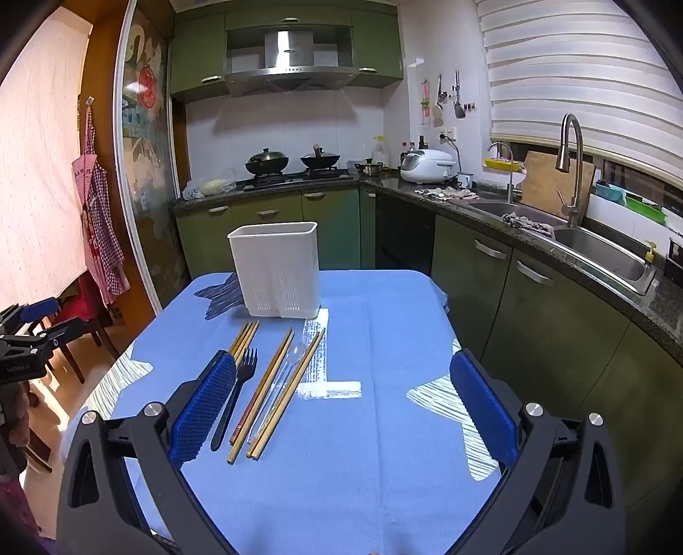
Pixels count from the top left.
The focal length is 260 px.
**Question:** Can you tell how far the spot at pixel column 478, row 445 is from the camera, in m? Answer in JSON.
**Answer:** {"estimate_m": 0.219}

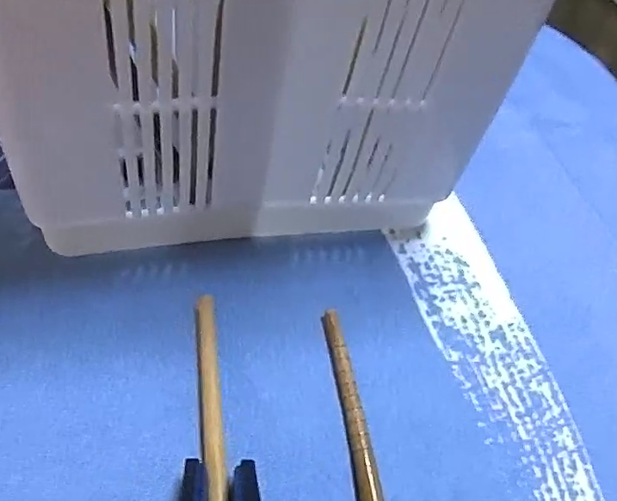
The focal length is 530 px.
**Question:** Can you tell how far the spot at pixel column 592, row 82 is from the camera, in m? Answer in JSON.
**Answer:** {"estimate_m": 0.313}

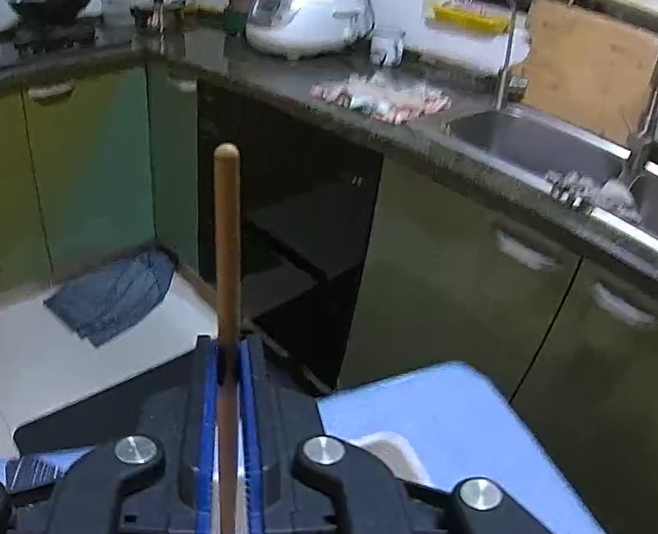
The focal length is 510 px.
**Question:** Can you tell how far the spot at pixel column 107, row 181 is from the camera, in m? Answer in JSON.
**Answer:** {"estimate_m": 1.487}

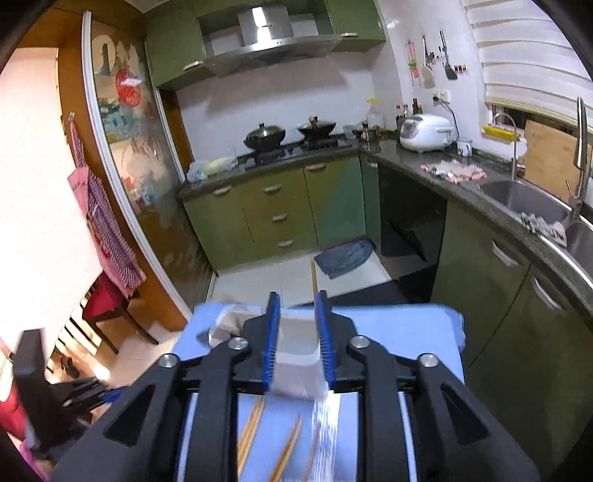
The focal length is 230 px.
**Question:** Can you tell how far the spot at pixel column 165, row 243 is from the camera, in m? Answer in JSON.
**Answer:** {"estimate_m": 1.205}

